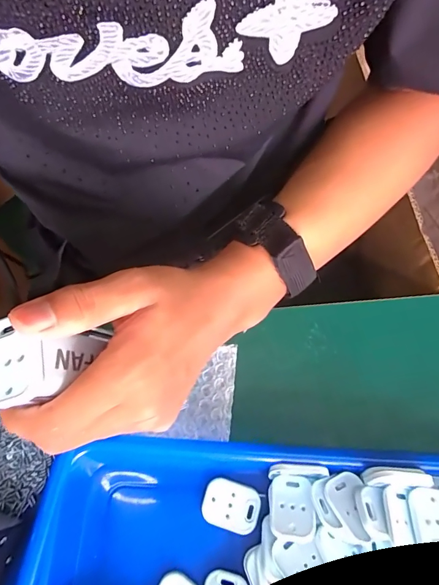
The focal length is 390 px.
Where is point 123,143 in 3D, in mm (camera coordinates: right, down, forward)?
(-59, -92, 239)

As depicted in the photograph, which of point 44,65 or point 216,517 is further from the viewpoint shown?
point 216,517

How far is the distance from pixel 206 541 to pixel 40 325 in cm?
20.0

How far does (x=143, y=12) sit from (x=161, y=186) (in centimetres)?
13.7

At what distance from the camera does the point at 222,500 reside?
0.898ft

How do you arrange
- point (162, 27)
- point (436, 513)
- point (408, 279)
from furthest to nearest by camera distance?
point (408, 279), point (436, 513), point (162, 27)

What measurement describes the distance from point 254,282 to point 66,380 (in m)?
0.120

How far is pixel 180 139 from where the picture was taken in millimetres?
232

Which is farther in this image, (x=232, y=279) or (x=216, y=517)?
(x=216, y=517)

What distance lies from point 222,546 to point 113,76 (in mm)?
293

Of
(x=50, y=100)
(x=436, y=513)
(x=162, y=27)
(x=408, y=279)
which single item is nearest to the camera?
(x=162, y=27)

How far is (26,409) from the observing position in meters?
0.177

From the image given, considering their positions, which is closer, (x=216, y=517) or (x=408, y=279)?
(x=216, y=517)

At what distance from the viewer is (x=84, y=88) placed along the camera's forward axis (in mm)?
192

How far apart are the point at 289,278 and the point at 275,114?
0.095 metres

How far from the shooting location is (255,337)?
13.00 inches

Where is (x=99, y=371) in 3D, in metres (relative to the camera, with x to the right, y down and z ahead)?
(-0.056, 0.037, 0.180)

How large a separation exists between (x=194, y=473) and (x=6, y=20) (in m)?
0.279

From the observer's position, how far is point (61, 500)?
0.256 metres

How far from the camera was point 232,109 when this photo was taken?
0.698 feet

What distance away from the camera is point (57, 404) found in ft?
0.570

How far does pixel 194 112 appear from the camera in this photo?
0.216m

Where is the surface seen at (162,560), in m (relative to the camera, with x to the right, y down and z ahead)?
(-0.038, 0.181, 0.262)
